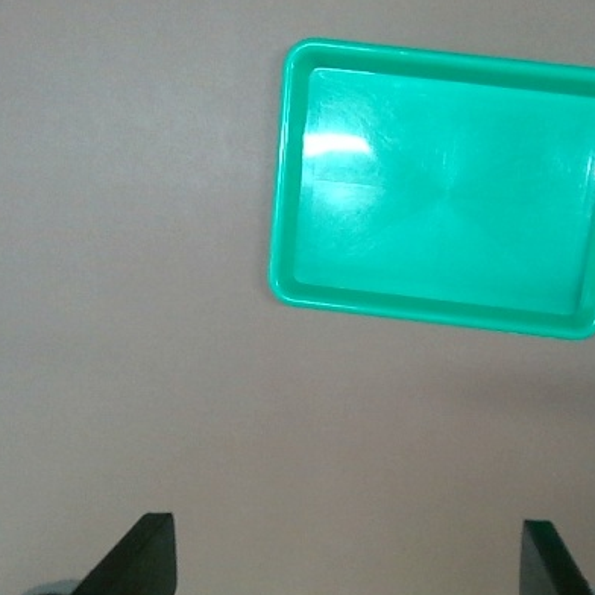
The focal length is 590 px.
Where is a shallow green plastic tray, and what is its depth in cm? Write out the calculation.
Pixel: (453, 187)
Edges: (437, 322), (467, 56)
Size in the image = sqrt((467 - 437)^2 + (322 - 56)^2) = 268 px
True size ≈ 24.9 cm
Depth = focal length * true size / size in the image = 590 * 24.9 / 268 = 54.8 cm
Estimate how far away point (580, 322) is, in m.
0.58
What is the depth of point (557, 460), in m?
0.64
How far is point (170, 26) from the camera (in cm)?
56.4
